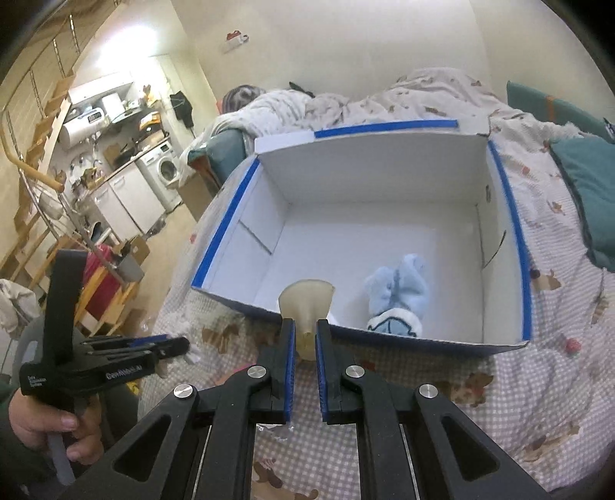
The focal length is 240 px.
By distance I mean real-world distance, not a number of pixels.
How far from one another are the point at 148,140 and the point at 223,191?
2808mm

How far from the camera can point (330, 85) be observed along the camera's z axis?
1.270 m

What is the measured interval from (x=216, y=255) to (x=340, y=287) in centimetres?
16.8

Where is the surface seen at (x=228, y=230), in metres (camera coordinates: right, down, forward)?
(-0.102, -0.049, 0.301)

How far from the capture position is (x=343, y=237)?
0.351 metres

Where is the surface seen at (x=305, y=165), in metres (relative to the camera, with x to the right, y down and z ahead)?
(-0.001, -0.153, 0.334)

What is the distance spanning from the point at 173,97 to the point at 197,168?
3.050 metres

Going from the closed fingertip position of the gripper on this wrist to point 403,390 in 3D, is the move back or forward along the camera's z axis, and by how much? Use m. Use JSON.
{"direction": "back", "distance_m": 0.062}

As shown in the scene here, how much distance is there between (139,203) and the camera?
7.032 ft

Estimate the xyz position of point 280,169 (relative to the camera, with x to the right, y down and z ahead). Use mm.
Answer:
(-40, -155, 356)

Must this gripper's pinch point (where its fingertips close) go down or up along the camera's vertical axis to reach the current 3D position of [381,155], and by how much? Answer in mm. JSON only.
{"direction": "up", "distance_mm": 183}

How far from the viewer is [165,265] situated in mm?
1662

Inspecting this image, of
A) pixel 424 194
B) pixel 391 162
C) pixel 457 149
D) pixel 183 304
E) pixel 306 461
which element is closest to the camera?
pixel 306 461

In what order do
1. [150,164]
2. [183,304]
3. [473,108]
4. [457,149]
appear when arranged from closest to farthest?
[457,149] < [183,304] < [473,108] < [150,164]

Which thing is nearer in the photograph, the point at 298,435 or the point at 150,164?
the point at 298,435

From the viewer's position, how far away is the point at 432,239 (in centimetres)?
28.9

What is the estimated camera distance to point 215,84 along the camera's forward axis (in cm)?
134.1

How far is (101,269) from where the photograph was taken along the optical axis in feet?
3.812

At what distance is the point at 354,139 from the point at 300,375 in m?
0.298

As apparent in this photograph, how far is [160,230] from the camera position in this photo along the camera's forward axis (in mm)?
2262

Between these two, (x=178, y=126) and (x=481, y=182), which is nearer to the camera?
(x=481, y=182)

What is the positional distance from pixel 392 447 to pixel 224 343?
1.005 ft

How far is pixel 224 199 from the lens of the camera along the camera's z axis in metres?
0.549

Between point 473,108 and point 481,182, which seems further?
point 473,108

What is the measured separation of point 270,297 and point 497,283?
0.303 meters

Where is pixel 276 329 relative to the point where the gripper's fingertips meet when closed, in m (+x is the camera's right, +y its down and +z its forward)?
(-0.040, 0.046, 0.174)

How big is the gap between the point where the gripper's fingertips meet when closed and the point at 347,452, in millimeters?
143
